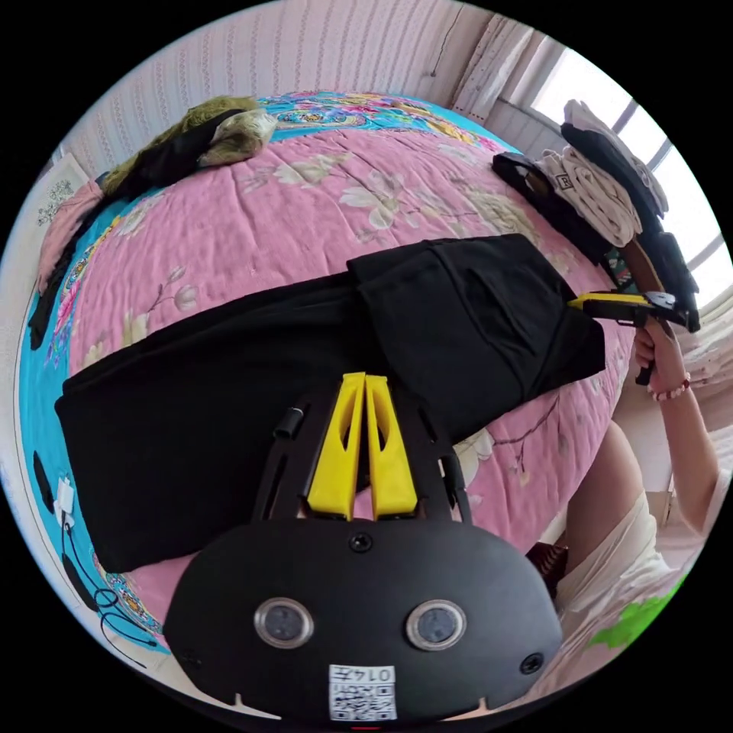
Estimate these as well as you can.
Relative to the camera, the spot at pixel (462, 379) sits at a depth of nineteen centimetres.
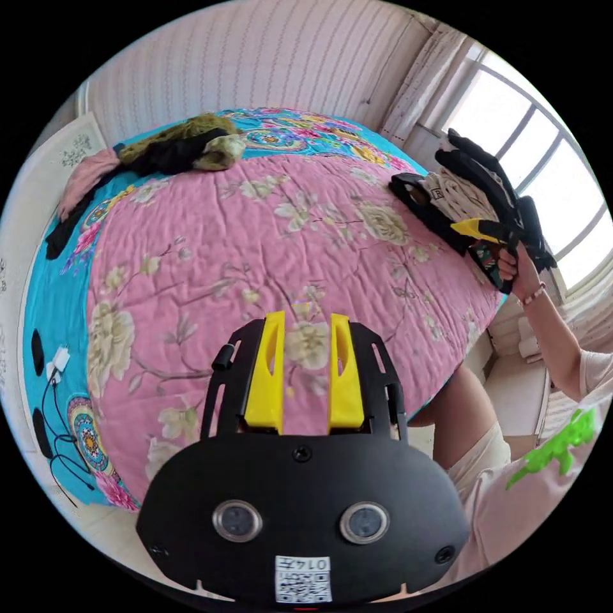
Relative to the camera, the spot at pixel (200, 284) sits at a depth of thirty-one centimetres.
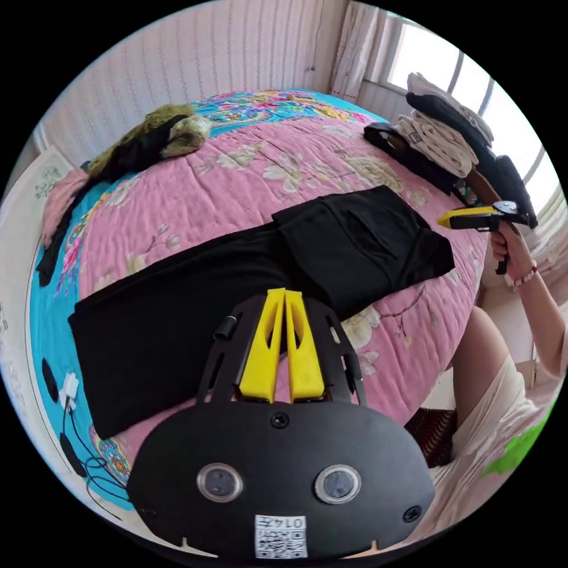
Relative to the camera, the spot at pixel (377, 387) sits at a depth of twenty-one centimetres.
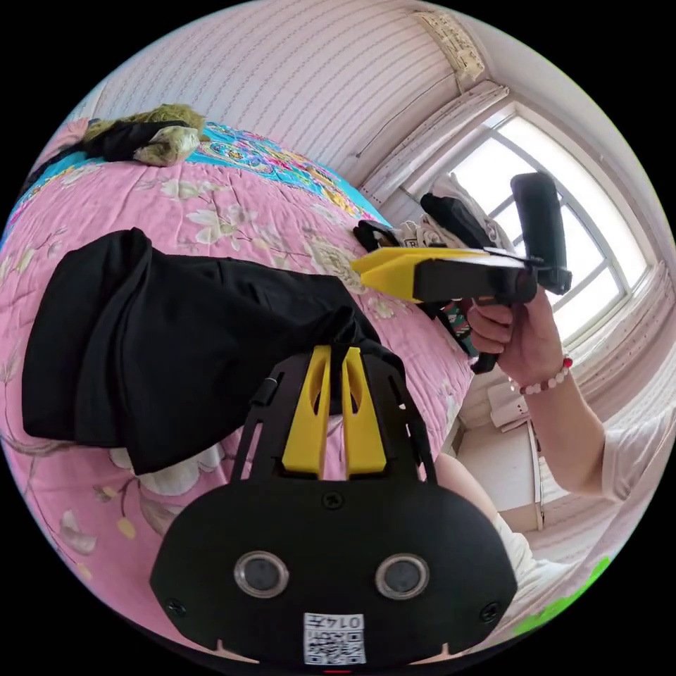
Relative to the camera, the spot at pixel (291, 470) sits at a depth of six centimetres.
